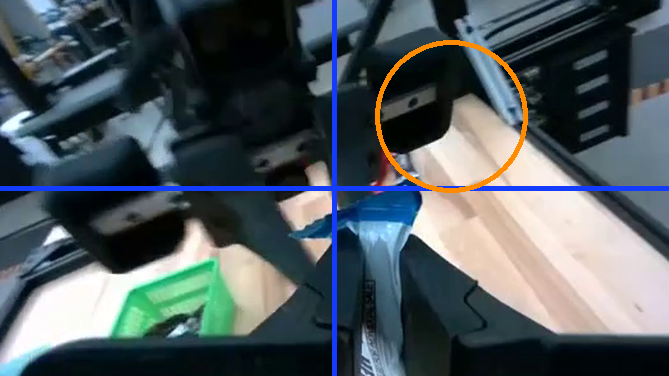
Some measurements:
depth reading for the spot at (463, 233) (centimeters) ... 40
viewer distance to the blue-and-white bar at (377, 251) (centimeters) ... 10
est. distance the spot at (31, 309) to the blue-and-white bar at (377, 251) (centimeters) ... 69
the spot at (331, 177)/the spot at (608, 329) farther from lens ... spot at (608, 329)
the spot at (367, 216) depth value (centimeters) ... 10
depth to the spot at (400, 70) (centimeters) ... 19
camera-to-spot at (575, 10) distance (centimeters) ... 60
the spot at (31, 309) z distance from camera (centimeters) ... 60
